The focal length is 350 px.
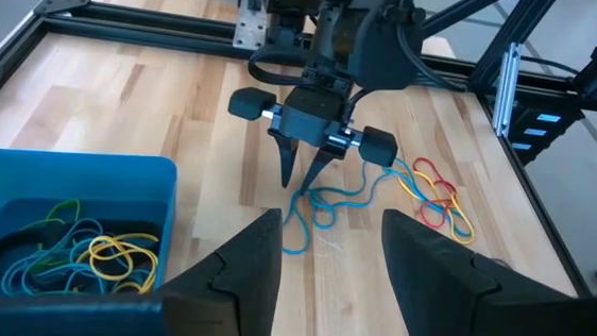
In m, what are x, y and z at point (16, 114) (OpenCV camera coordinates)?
(-0.347, -0.066, 0.422)

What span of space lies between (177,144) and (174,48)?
204mm

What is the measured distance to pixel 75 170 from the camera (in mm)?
338

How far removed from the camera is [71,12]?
540mm

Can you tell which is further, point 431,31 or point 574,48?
point 574,48

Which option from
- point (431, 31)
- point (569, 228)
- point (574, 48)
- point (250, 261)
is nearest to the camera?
point (250, 261)

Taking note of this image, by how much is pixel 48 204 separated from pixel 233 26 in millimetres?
397

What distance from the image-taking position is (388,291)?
0.36 metres

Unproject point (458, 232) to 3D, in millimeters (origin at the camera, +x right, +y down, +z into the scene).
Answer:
(199, 80, 425)

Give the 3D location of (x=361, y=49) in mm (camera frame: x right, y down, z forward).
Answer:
(50, -93, 269)

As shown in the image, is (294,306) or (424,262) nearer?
(424,262)

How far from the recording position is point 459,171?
0.49m

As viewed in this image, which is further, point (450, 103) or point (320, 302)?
point (450, 103)

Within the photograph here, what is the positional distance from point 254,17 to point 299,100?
348 mm

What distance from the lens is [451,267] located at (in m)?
0.07

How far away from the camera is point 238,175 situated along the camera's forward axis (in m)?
0.42

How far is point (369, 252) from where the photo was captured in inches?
15.31

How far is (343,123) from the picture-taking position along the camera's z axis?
34.4 centimetres

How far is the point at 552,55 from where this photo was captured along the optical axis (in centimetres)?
245.1

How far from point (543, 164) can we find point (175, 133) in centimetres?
199.9

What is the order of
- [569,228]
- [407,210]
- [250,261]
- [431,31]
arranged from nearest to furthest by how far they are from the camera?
[250,261] < [407,210] < [431,31] < [569,228]

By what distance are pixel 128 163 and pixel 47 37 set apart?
34.0 centimetres

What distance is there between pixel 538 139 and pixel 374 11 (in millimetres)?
627
